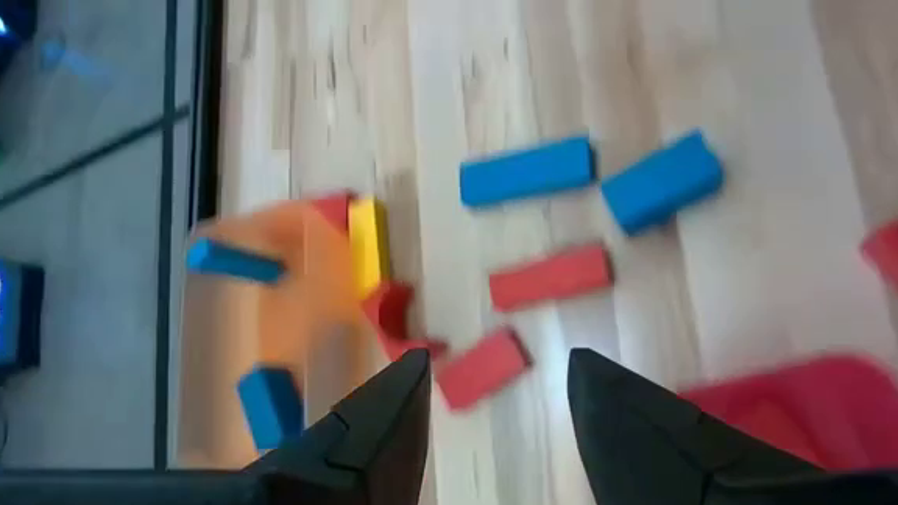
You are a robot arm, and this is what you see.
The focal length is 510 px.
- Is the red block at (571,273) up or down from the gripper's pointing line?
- Down.
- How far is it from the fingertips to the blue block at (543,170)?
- 24.1 cm.
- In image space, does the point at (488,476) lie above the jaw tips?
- No.
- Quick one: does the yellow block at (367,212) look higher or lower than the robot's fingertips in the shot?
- Higher.
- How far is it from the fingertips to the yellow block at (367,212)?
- 29.7 cm.
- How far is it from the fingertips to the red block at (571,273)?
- 20.7 cm.
